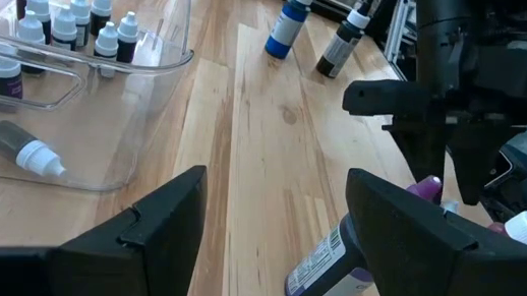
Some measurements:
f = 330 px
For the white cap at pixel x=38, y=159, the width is 15 millimeters.
